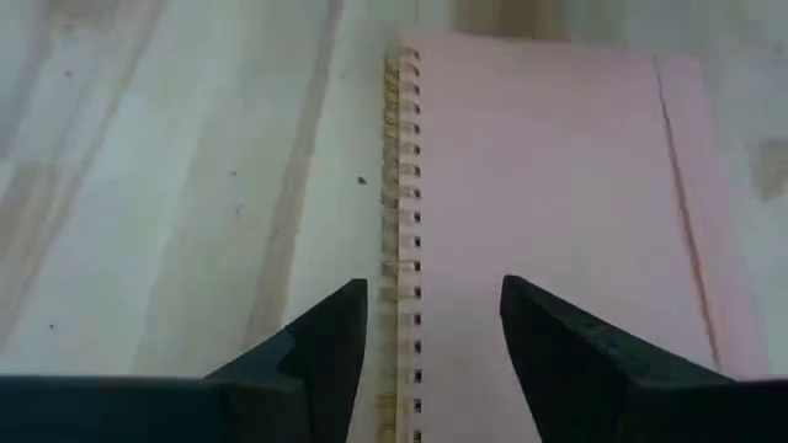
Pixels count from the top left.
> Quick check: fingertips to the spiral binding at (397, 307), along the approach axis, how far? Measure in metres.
0.024 metres
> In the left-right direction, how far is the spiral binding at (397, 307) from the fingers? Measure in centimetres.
1.1 centimetres to the left
